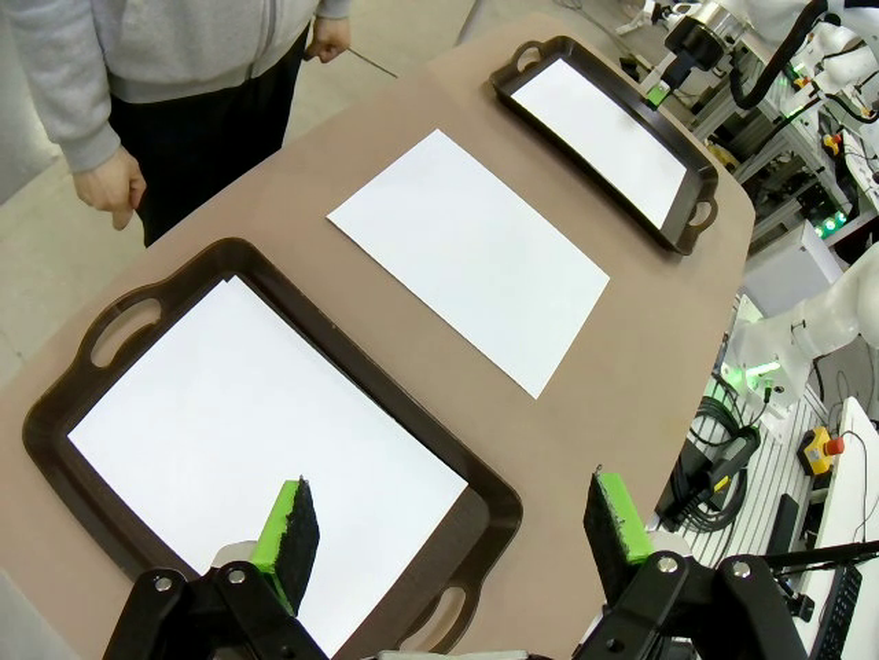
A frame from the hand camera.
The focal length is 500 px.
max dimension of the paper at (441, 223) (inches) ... 11.5
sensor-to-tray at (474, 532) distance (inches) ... 17.3
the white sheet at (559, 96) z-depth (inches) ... 28.2
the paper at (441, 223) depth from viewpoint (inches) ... 21.7
